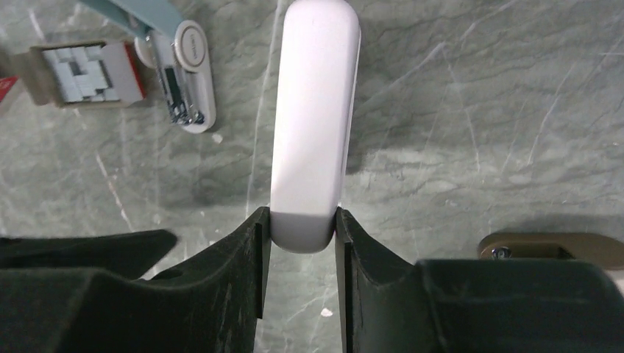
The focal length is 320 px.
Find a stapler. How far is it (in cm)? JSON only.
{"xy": [170, 36], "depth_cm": 15.9}
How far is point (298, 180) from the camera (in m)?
0.130
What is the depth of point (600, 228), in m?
0.167
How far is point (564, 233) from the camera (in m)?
0.172
